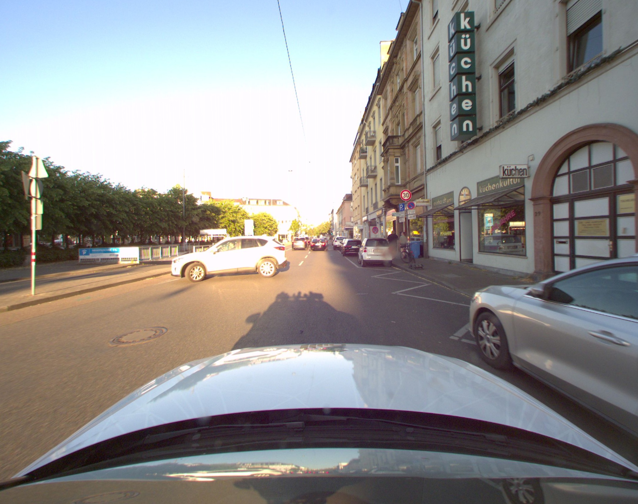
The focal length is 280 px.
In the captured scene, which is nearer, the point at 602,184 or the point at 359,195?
the point at 602,184

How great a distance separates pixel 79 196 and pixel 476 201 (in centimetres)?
2873

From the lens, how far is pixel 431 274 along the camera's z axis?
10889 millimetres

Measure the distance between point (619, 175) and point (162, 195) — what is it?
1624 inches

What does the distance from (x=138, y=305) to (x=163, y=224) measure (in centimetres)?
3000

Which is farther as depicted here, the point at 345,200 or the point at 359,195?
the point at 345,200

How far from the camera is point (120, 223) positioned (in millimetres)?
26796

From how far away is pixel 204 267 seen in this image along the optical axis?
10.9 metres

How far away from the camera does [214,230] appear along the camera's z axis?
42.4m

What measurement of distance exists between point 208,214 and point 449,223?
116 feet

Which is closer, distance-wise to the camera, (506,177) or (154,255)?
(506,177)

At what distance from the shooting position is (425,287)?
29.5 feet

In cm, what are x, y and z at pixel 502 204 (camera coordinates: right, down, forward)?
(655, -167, 997)

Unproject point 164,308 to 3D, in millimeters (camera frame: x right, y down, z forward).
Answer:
(-3528, 1269, 6533)

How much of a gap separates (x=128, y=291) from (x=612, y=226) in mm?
13531

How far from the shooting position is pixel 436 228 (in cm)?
1608

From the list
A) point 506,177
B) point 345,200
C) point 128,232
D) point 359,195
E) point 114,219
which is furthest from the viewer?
point 345,200

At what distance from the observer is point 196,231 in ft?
130

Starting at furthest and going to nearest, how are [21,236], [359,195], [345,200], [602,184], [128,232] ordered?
[345,200], [359,195], [128,232], [21,236], [602,184]

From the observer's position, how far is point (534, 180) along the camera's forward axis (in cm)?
832

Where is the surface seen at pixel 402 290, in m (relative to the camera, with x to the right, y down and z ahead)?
(2.43, 1.10, 8.27)

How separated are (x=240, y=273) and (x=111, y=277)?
661 cm

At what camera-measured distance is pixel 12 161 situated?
1662 cm
